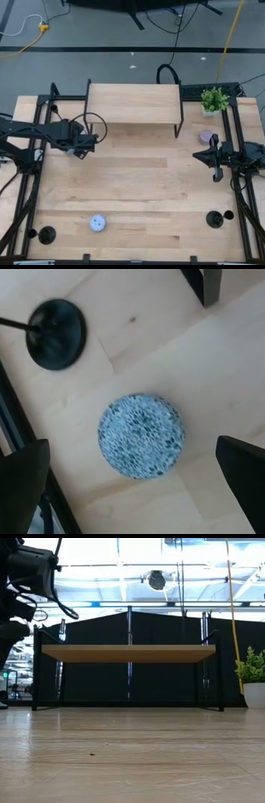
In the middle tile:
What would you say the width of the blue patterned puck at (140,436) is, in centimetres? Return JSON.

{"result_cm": 6.7}

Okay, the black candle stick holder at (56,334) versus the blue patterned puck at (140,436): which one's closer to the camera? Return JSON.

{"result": "blue patterned puck"}

